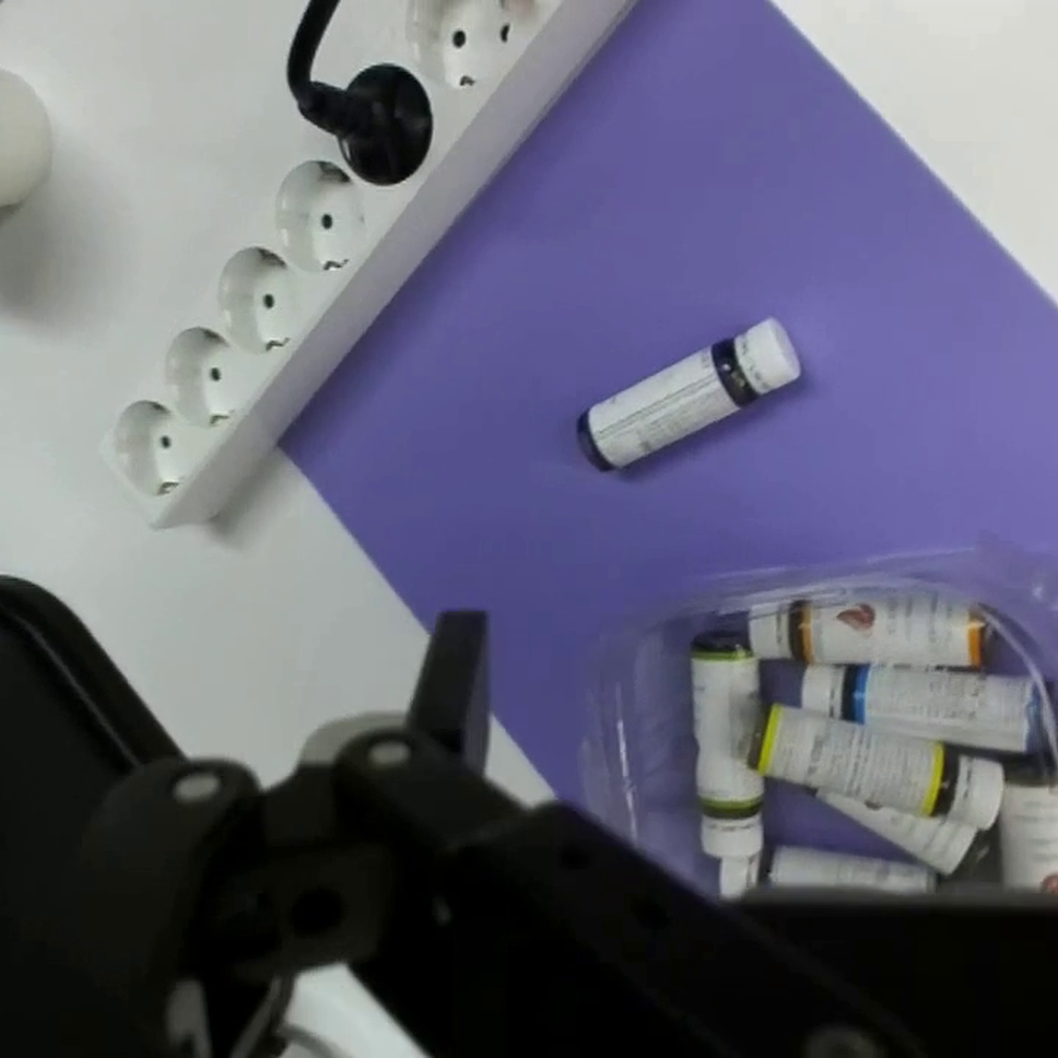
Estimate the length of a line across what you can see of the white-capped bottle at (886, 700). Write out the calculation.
True size ≈ 7.5 cm
Endpoints: (802, 692), (1038, 717)
Apparent size = √((1038 - 802)² + (717 - 692)²) = 237 px
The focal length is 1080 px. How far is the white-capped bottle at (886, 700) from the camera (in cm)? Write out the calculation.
Distance from the camera = focal length × true size / apparent size = 1080 × 7.5 / 237 = 34.2 cm
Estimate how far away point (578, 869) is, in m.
0.090
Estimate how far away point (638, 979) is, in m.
0.078
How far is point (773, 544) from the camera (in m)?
0.388
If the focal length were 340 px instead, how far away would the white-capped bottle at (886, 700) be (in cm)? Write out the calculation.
Distance from the camera = focal length × true size / apparent size = 340 × 7.5 / 237 = 10.8 cm
